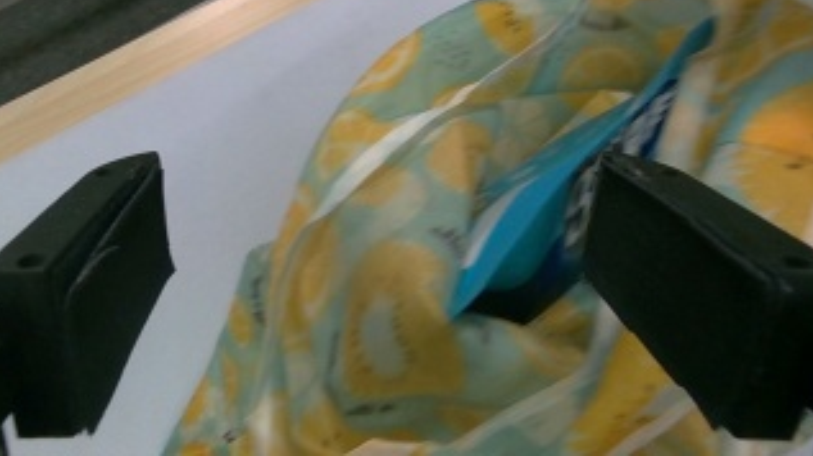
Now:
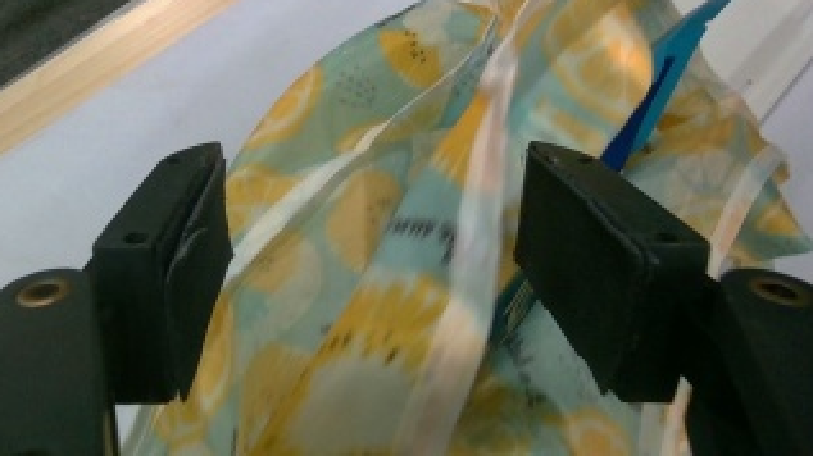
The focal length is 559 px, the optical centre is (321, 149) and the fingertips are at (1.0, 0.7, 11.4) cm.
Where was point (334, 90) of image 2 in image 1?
[432, 52]
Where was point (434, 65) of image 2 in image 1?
[527, 34]
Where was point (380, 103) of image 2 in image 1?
[473, 66]
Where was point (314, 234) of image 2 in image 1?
[414, 166]
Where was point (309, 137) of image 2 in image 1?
[406, 90]
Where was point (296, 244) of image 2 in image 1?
[397, 174]
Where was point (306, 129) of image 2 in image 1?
[404, 83]
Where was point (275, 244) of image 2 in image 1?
[377, 174]
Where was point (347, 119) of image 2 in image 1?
[441, 77]
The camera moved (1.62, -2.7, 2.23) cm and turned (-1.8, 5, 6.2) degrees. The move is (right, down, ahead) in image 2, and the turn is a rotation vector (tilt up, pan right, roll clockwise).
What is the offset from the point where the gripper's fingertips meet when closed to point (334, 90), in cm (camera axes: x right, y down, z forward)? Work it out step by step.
In image 1: (432, 52)
Lens distortion: small
Without the rotation = (432, 52) rotated by (1.8, -5, -6.2) degrees = (371, 26)
Shift in y = 26 - 90 = -64 px
Pixels from centre = 26 - 149 = -123 px
Depth = (focal length × move down - pixels from centre × move ahead) / shift = (559 × (-2.7) - (-123) × 2.23) / (-64) = (-1509.3 - (-274.29)) / (-64) = -1235.01 / (-64) = 19.3 cm
Right of the camera = (x - centre x) × depth / focal length = (334 - 321) × 19.3 / 559 = 0.4 cm
Down from the camera = (y - centre y) × depth / focal length = (90 - 149) × 19.3 / 559 = -2.0 cm
From the fingertips = (right, down, depth) - fingertips = (0.4, -2.0, 19.3) - (1.0, 0.7, 11.4) = (-0.6, -2.7, 7.9) cm
If I closed now, would that point be between the fingertips? no
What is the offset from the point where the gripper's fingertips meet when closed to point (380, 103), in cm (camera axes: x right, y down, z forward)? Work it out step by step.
In image 1: (473, 66)
Lens distortion: small
Without the rotation = (473, 66) rotated by (1.8, -5, -6.2) degrees = (412, 37)
Shift in y = 37 - 103 = -66 px
Pixels from centre = 37 - 149 = -112 px
Depth = (focal length × move down - pixels from centre × move ahead) / shift = (559 × (-2.7) - (-112) × 2.23) / (-66) = (-1509.3 - (-249.76)) / (-66) = -1259.54 / (-66) = 19.1 cm
Right of the camera = (x - centre x) × depth / focal length = (380 - 321) × 19.1 / 559 = 2.0 cm
Down from the camera = (y - centre y) × depth / focal length = (103 - 149) × 19.1 / 559 = -1.6 cm
From the fingertips = (right, down, depth) - fingertips = (2.0, -1.6, 19.1) - (1.0, 0.7, 11.4) = (1.0, -2.3, 7.7) cm
If I closed now, would that point be between the fingertips? no
